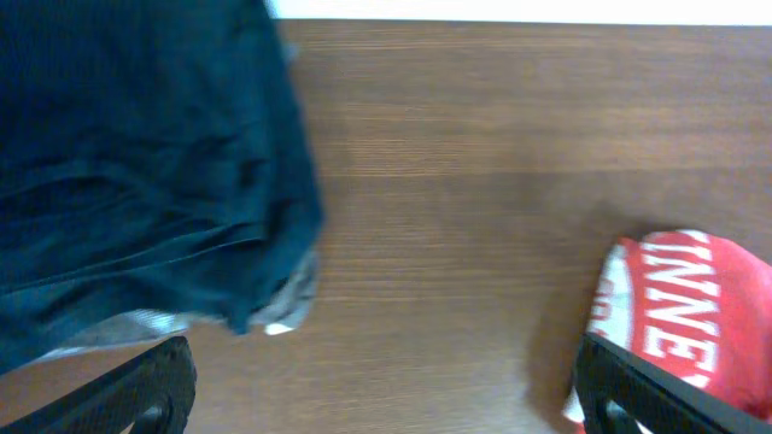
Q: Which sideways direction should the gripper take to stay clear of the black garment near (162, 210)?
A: right
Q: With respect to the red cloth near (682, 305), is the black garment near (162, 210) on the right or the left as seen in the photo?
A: left
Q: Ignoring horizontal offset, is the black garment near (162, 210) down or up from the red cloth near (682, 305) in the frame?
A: up
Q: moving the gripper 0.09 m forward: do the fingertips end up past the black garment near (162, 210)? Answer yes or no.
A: no
